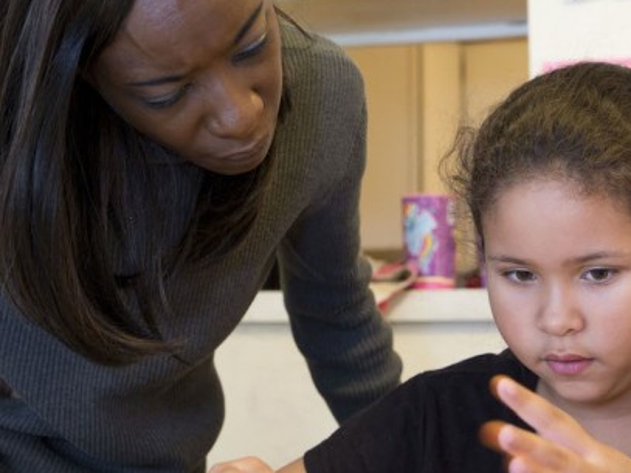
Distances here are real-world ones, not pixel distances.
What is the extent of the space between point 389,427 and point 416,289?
86cm

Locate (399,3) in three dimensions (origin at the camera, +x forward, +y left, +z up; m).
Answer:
(2.04, -0.14, 0.39)

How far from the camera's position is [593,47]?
1.71 metres

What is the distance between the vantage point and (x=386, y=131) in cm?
268

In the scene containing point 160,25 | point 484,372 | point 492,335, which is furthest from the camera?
point 492,335

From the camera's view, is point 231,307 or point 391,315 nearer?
point 231,307

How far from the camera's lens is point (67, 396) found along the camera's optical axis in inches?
39.2

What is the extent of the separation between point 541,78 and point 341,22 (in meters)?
1.20

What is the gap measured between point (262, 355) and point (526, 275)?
99 cm

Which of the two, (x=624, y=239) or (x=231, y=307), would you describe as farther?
(x=231, y=307)

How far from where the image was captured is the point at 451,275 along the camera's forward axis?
71.2 inches

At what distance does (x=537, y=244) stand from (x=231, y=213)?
26 cm

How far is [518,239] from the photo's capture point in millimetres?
866

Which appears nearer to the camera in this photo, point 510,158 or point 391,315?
point 510,158

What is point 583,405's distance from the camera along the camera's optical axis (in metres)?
0.90

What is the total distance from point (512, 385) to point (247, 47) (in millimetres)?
374

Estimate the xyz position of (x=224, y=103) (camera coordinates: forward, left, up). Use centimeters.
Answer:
(83, 6, 9)

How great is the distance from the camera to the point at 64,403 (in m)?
1.00

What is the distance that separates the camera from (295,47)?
1.05 metres

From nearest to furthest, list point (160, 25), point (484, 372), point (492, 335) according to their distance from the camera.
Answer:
1. point (160, 25)
2. point (484, 372)
3. point (492, 335)

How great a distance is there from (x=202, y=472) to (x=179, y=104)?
428mm

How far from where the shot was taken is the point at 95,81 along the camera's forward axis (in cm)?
87

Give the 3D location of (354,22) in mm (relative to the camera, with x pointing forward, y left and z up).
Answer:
(2148, -69, 381)
